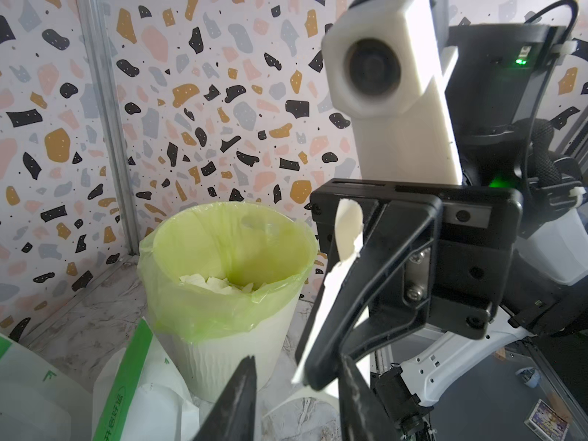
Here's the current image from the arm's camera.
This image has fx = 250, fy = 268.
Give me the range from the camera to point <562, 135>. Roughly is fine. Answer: 20 in.
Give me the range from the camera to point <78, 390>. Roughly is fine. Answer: 13 in.
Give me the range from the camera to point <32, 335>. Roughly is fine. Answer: 21 in.
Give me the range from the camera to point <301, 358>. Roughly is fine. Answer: 3 in.
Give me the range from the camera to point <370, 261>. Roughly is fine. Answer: 4 in.
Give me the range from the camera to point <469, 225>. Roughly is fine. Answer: 4 in.
